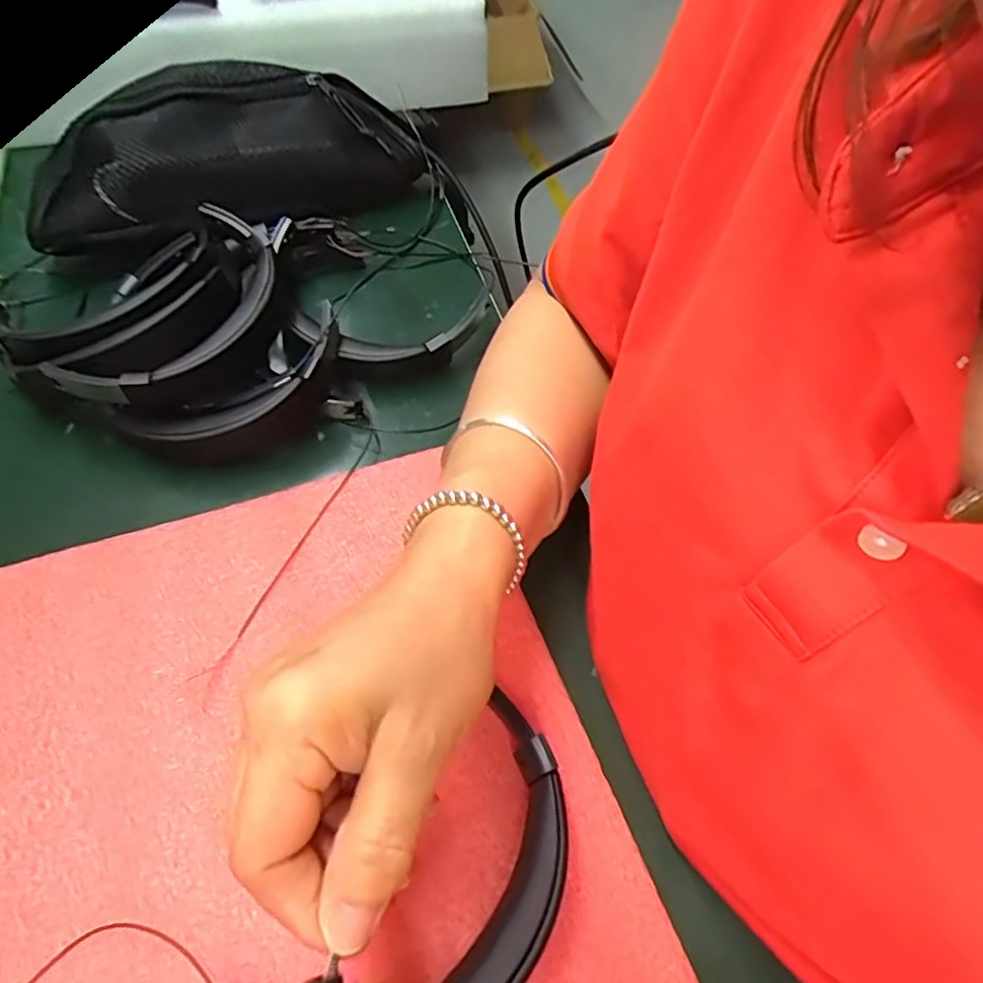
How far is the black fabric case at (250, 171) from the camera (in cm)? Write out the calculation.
Endpoints: (27, 210), (421, 148)
True size ~ 28.2 cm
Apparent size = sqrt((421 - 27)**2 + (210 - 148)**2) = 399 px
Focal length ~ 640 px
Distance = focal length * true size / apparent size = 640 * 28.2 / 399 = 45.2 cm
